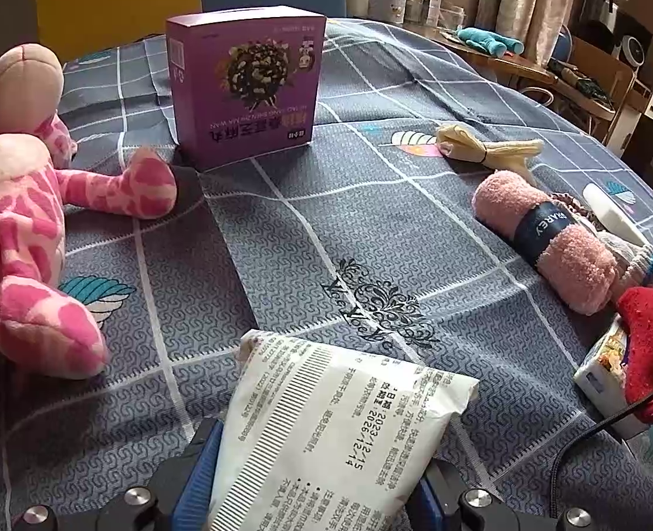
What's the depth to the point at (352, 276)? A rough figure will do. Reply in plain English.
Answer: From the lens, the point at (352, 276) is about 19 cm away.
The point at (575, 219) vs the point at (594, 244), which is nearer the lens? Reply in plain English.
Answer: When the point at (575, 219) and the point at (594, 244) are compared by distance to the camera, the closer is the point at (594, 244).
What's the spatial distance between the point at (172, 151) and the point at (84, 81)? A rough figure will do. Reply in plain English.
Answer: Straight-line distance, the point at (172, 151) to the point at (84, 81): 35 cm.
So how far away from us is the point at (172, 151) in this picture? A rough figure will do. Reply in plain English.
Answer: The image puts the point at (172, 151) at a depth of 27 cm.
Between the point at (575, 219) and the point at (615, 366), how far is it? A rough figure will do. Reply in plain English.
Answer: Going straight from the point at (615, 366) to the point at (575, 219) covers 12 cm.
